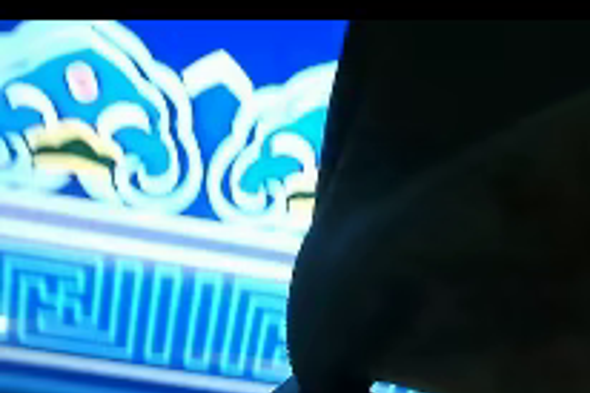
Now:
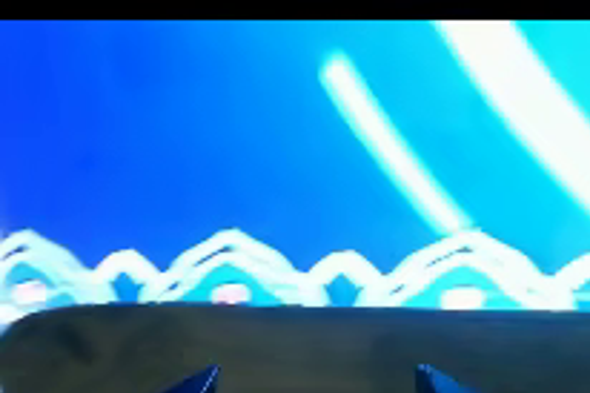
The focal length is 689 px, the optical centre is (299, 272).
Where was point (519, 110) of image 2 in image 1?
out of view
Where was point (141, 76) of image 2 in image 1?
out of view
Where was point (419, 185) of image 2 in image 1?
out of view
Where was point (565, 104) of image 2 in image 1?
out of view
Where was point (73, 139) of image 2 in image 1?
out of view
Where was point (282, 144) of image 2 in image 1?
out of view
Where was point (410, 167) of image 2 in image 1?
out of view
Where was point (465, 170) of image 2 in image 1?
out of view
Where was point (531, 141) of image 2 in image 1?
out of view
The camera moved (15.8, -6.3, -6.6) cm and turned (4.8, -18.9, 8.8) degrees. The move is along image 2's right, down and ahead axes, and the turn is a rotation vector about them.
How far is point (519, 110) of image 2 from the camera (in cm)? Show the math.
In image 1: out of view, so can't triangulate
Depth ≈ 24.8 cm
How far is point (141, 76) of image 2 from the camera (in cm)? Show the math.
In image 1: out of view, so can't triangulate
Depth ≈ 28.0 cm
